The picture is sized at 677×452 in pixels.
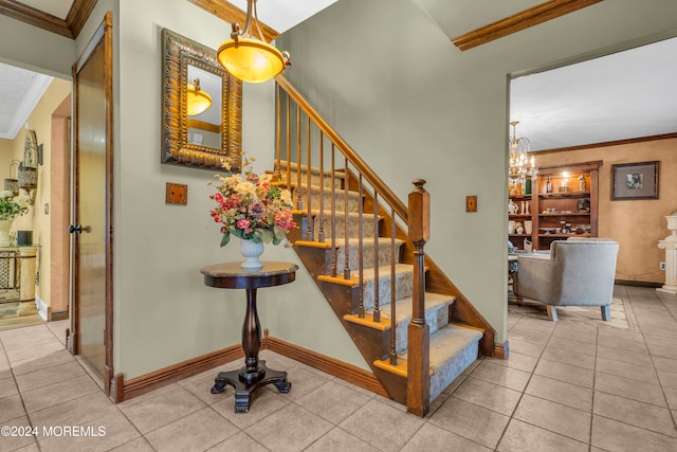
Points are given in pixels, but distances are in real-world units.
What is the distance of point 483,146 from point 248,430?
7.72 feet

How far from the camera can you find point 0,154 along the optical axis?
18.2 feet

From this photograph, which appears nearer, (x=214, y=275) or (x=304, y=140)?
(x=214, y=275)

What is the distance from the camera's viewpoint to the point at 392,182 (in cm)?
300

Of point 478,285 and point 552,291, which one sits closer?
point 478,285

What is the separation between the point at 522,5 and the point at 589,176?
545cm

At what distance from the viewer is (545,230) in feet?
21.7

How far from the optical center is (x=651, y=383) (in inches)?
81.0

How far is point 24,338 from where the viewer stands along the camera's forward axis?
2850 mm

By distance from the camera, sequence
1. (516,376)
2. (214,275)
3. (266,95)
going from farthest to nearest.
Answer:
(266,95), (516,376), (214,275)

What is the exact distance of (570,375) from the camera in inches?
85.5

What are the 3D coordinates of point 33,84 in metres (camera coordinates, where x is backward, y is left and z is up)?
(-3.74, 3.53, 1.64)

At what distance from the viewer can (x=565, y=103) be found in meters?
4.24

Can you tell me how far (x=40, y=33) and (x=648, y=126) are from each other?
24.9 ft

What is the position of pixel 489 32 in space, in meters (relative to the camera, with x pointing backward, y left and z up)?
(-2.37, -1.10, 1.41)

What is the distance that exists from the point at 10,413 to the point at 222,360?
1.08 metres

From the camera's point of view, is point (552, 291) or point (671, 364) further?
point (552, 291)

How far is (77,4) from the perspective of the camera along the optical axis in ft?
7.09

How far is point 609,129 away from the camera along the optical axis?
17.4 feet

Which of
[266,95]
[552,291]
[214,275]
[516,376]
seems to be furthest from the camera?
[552,291]

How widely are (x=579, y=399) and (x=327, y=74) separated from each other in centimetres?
355

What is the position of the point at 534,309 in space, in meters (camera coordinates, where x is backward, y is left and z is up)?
(-3.93, -2.38, -1.01)

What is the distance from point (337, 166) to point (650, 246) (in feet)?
19.5
